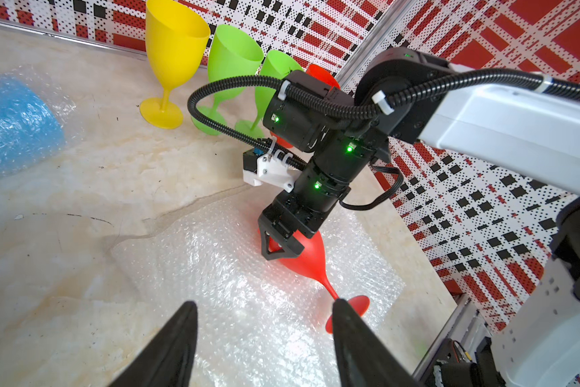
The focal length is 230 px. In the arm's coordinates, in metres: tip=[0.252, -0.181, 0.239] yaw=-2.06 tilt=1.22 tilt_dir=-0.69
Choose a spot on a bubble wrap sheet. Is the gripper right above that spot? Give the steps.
Bubble wrap sheet: pixel (265, 342)
Where the gripper would land: (166, 357)
Gap right in the picture ≈ 0.121 m
Gap up in the picture ≈ 0.018 m
Picture right, in the arm's axes = (cos(yaw), sin(yaw)) = (cos(-2.06), sin(-2.06)) = (-0.470, -0.883)
Picture up, in the arm's axes = (-sin(yaw), cos(yaw)) = (0.883, -0.470)
Move = gap right · picture right + gap up · picture up = 0.121 · (-0.470, -0.883) + 0.018 · (0.883, -0.470) = (-0.041, -0.115) m
Goal = tip + move = (0.252, -0.181) + (-0.041, -0.115) = (0.211, -0.296) m
Distance to move = √((-0.041)² + (-0.115)²) = 0.122 m
Lined up (within 0.02 m)? 0.122 ≥ 0.02, so no
